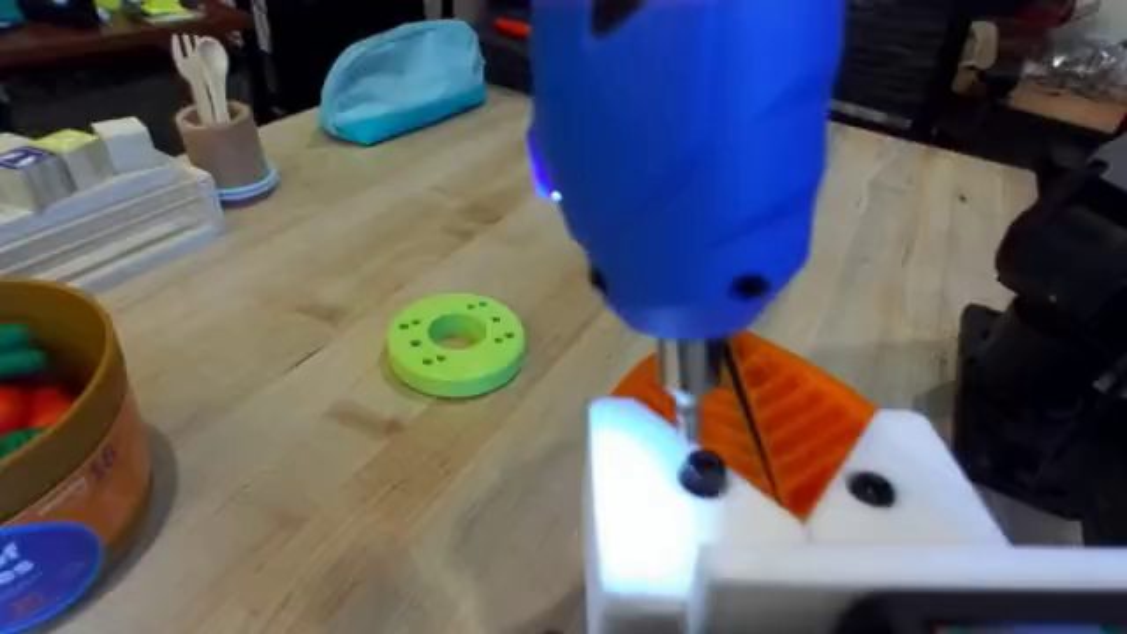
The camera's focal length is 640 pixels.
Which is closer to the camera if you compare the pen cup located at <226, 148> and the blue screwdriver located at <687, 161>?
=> the blue screwdriver
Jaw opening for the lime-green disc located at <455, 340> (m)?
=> 0.085 m
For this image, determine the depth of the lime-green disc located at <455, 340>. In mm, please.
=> 432 mm
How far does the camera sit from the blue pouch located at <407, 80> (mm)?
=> 694 mm
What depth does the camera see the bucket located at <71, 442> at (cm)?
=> 23.8 cm
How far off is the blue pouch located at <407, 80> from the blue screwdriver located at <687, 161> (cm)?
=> 67.6 cm
